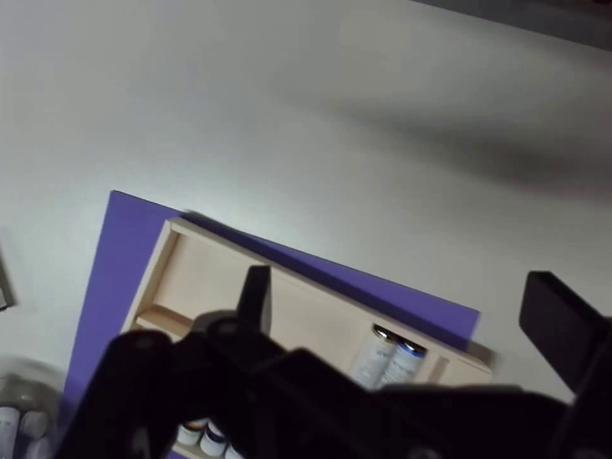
[request] Which is the far one, the point at (x=497, y=314) or the point at (x=352, y=423)?
(A) the point at (x=497, y=314) (B) the point at (x=352, y=423)
[reply] A
[request] The point at (x=219, y=274) is how far from the camera?
(A) 31.3 inches (B) 15.8 inches
[reply] B
[request] Is the point at (x=575, y=248) more than 36 inches from where the picture was taken?
(A) Yes (B) No
[reply] B
[request] is the camera less than 6.7 inches away from the point at (x=611, y=142)
(A) Yes (B) No
[reply] B
